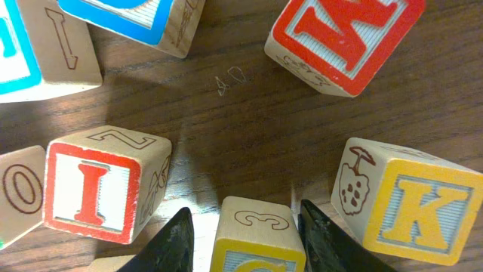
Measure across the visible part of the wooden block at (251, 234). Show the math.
Physical span ≈ 2.8 cm
Endpoints: (216, 234), (297, 234)
Apparent span = 297 − 216 = 81 px
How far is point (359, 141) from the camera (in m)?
0.09
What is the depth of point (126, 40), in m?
0.10
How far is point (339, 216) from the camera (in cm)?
10.6
